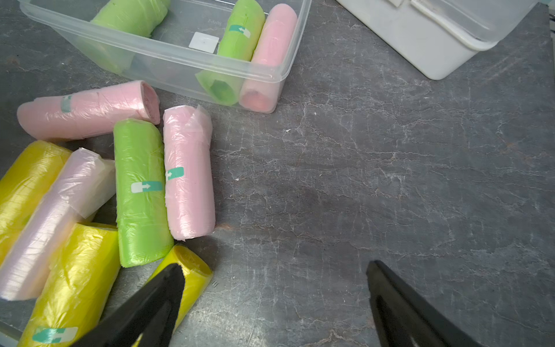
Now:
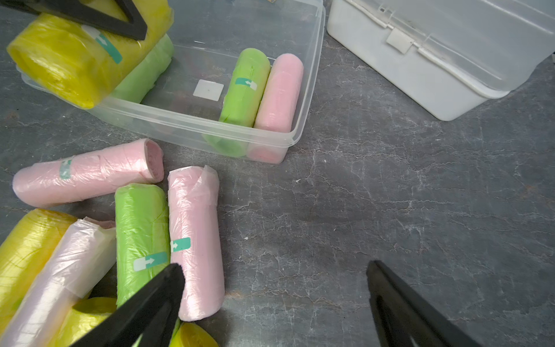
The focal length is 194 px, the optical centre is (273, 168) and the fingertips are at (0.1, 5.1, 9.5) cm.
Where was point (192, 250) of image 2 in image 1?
[185, 177]
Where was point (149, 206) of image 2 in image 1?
[145, 140]
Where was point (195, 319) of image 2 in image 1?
[187, 236]
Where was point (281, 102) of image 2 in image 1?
[273, 49]
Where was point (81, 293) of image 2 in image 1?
[84, 214]
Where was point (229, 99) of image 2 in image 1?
[223, 45]
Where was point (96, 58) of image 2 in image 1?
out of view
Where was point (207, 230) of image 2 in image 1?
[200, 162]
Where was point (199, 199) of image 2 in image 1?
[192, 135]
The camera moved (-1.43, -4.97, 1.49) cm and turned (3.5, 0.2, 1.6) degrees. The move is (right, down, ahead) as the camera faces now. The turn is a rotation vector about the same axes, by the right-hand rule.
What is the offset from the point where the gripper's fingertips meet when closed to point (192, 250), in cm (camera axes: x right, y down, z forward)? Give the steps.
Match in image 1: (185, 177)
Lens distortion: small, but non-square pixels can throw off triangulation
Depth ≈ 19.1 cm
Right of the camera ≈ -8.0 cm
Down from the camera ≈ 7.5 cm
From the fingertips = (right, down, depth) - fingertips = (-8.0, 7.5, 19.1) - (0.1, 5.1, 9.5) = (-8.1, 2.4, 9.6) cm
Would the fingertips close on that exact spot? no
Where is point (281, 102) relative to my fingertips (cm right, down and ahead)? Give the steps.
Match in image 1: (273, 49)
Lens distortion: small, but non-square pixels can throw off triangulation
Depth ≈ 24.3 cm
Right of the camera ≈ 1.0 cm
Down from the camera ≈ -7.6 cm
From the fingertips = (right, down, depth) - fingertips = (1.0, -7.6, 24.3) - (0.1, 5.1, 9.5) = (0.9, -12.7, 14.8) cm
Would the fingertips close on that exact spot? no
